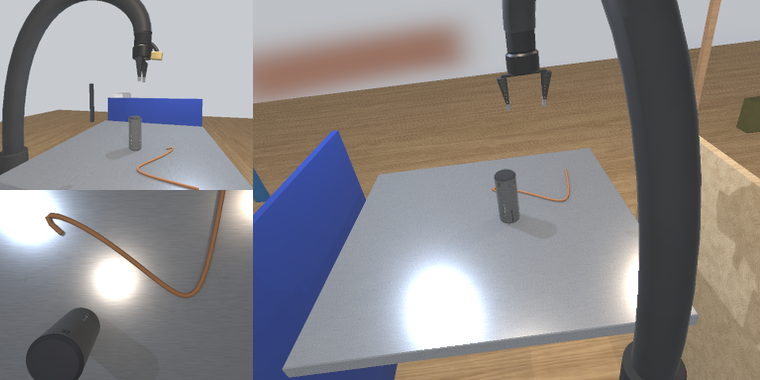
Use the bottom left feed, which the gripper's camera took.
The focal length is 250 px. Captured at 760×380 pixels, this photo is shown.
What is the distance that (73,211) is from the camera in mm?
339

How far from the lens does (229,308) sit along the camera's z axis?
0.349 meters

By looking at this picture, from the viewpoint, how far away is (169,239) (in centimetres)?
34.1

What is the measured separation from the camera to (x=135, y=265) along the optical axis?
34.0 centimetres

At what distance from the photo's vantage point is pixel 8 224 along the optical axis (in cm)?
34.2

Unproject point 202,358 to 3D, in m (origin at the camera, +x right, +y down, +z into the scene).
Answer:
(0.111, 0.108, 0.356)

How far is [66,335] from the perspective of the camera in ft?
0.736

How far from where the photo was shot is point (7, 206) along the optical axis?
340 mm

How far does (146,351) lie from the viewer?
1.169 ft

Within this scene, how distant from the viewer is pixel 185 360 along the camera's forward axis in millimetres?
357
